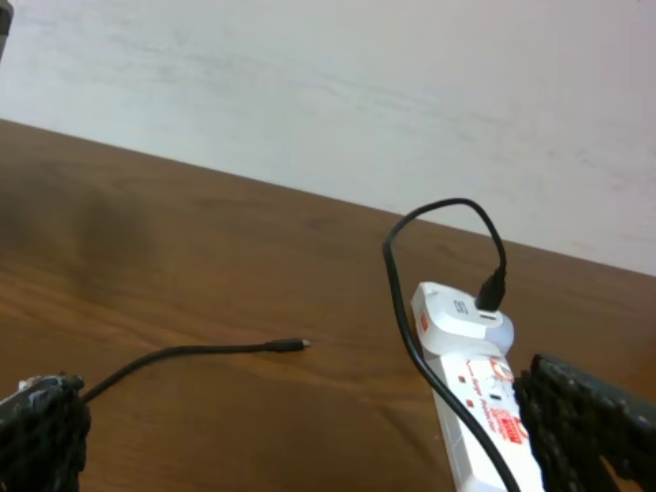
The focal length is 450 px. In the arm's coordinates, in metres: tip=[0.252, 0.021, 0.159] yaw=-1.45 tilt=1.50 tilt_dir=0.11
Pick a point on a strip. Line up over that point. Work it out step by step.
Strip: at (476, 390)
Where the gripper would land: below the image
Offset right in the image ~ 0.163 m
Offset up in the image ~ 0.159 m
Image right, in the arm's axes = (cos(yaw), sin(yaw)) = (cos(-1.45), sin(-1.45)) = (0.121, -0.993)
Image up, in the arm's axes = (-sin(yaw), cos(yaw)) = (0.993, 0.121)
Move = offset right * image right + offset up * image up = 0.163 * (0.121, -0.993) + 0.159 * (0.993, 0.121) = (0.178, -0.143) m
Target = tip + move = (0.252, 0.021) + (0.178, -0.143) = (0.430, -0.122) m
Length of the move = sqrt(0.178**2 + (-0.143)**2) = 0.228 m
Lined up before the move (within 0.02 m)? 0.228 >= 0.02, so no
